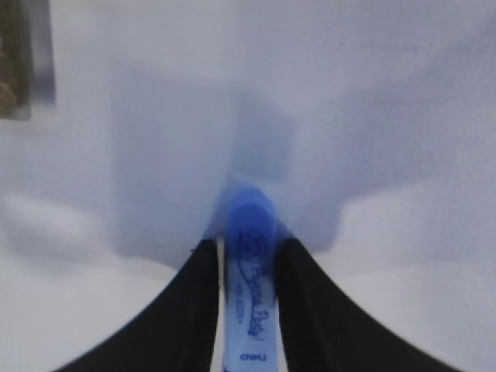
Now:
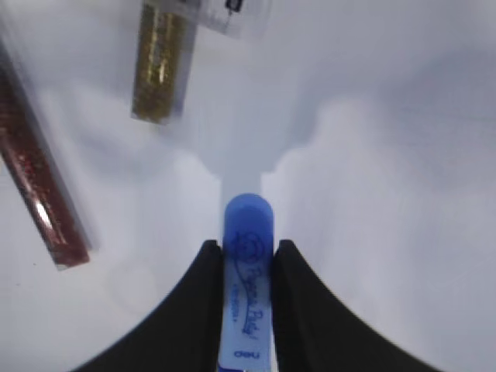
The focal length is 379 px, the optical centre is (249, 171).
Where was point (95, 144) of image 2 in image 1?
out of view
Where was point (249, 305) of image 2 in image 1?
moved
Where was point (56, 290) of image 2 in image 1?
out of view
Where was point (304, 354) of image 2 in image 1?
on the gripper
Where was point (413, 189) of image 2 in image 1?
[419, 174]
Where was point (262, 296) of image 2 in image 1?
moved
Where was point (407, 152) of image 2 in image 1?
[403, 119]
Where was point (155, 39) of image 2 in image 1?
out of view
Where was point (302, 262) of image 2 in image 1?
on the gripper
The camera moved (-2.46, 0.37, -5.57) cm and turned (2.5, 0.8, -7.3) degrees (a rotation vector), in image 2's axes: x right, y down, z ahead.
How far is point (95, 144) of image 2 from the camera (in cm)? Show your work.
Match in image 1: out of view, so can't triangulate
Depth ≈ 15.8 cm
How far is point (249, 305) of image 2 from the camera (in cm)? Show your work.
Match in image 1: it moved, so can't triangulate
Depth ≈ 10.9 cm
